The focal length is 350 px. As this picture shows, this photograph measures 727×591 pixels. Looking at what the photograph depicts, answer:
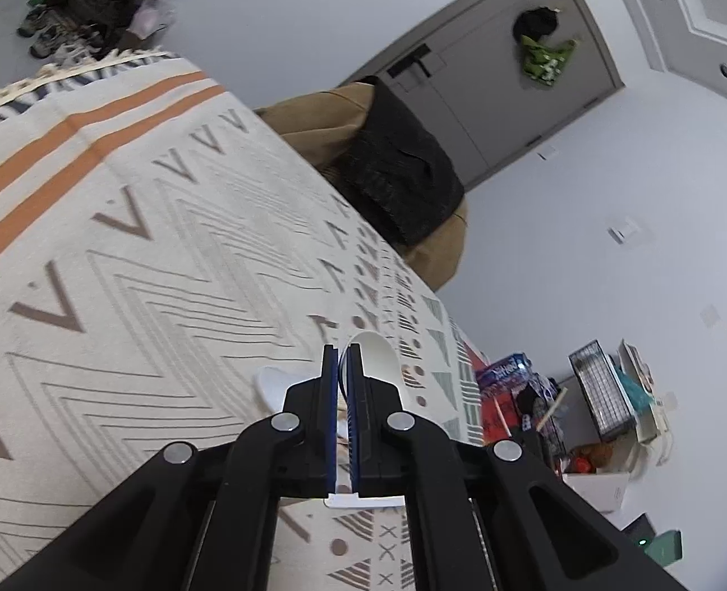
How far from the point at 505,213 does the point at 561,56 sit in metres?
0.91

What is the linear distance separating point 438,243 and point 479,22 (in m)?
1.30

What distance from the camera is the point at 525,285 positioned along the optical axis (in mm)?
1244

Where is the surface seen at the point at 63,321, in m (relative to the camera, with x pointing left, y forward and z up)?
(0.159, 0.133, -0.018)

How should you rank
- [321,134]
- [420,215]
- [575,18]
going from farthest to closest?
[575,18] > [420,215] > [321,134]

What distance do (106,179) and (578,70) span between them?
205.5 cm

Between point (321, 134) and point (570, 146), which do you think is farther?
point (570, 146)

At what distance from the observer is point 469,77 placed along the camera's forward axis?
4.510 feet

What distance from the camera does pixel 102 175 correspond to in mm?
180

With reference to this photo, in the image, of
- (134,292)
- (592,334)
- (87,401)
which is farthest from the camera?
(592,334)

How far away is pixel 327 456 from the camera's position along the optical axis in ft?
0.24

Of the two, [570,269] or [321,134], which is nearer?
[321,134]

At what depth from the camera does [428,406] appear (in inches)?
16.53

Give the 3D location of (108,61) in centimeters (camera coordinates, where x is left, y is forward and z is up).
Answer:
(25.6, 21.5, 23.3)

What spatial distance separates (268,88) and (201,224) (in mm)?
1516

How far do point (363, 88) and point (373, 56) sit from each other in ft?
3.43

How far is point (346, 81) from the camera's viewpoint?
1.40m

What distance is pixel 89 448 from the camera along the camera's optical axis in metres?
0.12

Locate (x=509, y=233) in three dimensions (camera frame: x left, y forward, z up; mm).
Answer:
(-665, 1446, 267)

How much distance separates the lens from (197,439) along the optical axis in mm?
173

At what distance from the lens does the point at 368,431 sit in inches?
3.21

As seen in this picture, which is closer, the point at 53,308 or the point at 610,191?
the point at 53,308

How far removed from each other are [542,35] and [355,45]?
0.94m
